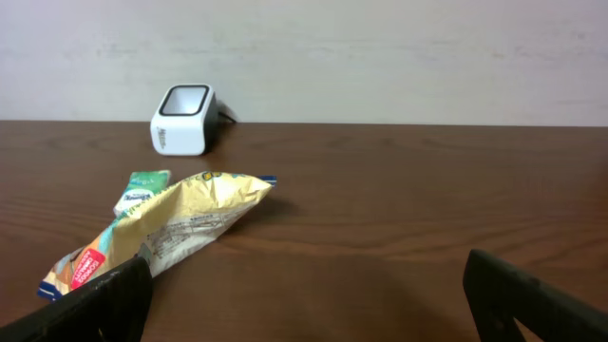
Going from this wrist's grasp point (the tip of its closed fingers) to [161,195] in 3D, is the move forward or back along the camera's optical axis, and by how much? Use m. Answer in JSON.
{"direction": "forward", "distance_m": 0.173}

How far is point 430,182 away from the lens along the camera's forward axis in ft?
1.39

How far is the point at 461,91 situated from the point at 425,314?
44.5cm

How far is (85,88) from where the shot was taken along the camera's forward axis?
61.8 centimetres

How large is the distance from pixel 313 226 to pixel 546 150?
1.359ft

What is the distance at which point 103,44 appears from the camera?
56.8 cm

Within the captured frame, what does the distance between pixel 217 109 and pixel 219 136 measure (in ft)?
0.16

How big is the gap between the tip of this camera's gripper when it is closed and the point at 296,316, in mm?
189

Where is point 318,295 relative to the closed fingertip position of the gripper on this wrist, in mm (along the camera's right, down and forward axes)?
(16, 79, 183)

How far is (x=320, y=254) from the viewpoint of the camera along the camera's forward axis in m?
0.32

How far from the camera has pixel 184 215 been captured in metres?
0.29

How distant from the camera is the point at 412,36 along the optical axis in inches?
20.55

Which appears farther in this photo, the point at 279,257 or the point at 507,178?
the point at 507,178

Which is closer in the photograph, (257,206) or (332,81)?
(257,206)

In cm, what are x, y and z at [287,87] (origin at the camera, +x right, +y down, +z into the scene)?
(-2.6, -15.5, 58.3)

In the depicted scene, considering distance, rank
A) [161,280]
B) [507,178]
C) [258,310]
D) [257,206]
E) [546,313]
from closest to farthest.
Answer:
1. [546,313]
2. [258,310]
3. [161,280]
4. [257,206]
5. [507,178]

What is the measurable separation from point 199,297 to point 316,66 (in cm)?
43.0

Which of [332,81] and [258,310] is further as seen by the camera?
[332,81]

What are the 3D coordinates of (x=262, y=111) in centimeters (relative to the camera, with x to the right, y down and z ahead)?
(-7.7, -11.5, 61.3)

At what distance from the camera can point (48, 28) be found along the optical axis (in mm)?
563

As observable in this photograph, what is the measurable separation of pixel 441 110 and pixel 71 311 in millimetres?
622

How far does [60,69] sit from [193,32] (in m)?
0.29

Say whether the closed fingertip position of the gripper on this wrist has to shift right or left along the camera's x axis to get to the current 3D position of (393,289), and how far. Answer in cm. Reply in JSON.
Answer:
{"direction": "right", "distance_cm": 8.5}

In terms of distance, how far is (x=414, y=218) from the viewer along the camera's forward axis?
363 millimetres

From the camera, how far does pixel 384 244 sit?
32.8 centimetres

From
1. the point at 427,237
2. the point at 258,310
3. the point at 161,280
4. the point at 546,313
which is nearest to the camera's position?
the point at 546,313

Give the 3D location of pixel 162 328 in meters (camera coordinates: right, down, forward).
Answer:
(-0.116, 0.133, 0.257)
